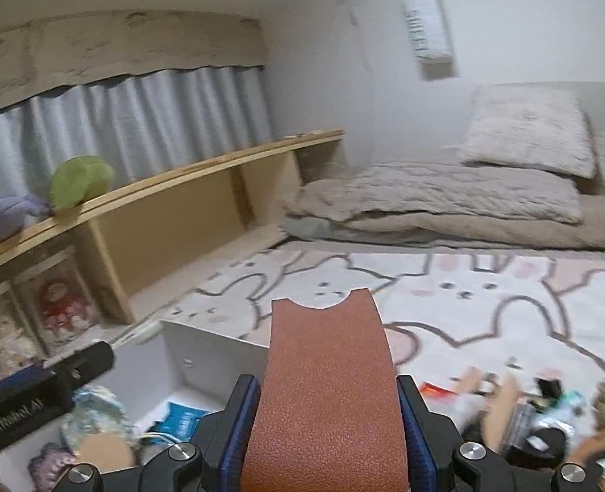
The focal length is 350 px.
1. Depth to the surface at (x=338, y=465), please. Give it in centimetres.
7.5cm
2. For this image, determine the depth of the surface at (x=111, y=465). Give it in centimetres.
28.0cm
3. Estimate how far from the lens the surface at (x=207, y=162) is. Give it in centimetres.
87.7cm
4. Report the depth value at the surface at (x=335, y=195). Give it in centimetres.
104.8cm
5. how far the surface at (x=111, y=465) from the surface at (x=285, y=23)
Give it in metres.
1.607m
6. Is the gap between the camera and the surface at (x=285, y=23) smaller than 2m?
yes
